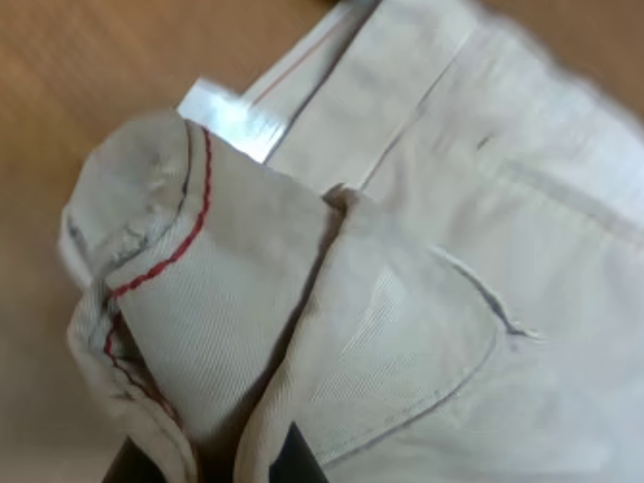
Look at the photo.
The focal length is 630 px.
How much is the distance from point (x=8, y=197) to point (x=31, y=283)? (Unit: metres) Just about 0.037 metres.
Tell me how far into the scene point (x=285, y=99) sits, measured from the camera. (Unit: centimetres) The camera is 27.3 centimetres from point (x=285, y=99).
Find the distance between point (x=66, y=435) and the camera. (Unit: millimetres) It's 243 millimetres away.
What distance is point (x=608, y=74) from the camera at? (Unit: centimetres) I'd say 32.1 centimetres.
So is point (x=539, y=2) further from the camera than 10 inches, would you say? yes
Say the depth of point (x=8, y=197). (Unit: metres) It's roughly 0.239 metres from the lens.
